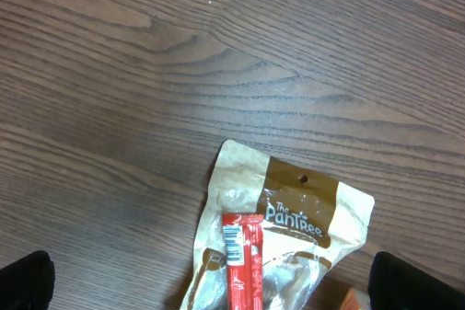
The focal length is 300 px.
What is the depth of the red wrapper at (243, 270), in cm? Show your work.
Physical size ≈ 2.8 cm
Opposite edges: (227, 270), (261, 270)
Size in the image = 261 - 227 = 34 px
Distance from the camera = focal length · physical size / size in the image = 300 · 2.8 / 34 = 24.7 cm
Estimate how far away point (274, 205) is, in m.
0.252
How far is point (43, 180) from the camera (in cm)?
26.0
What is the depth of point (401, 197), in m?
0.283
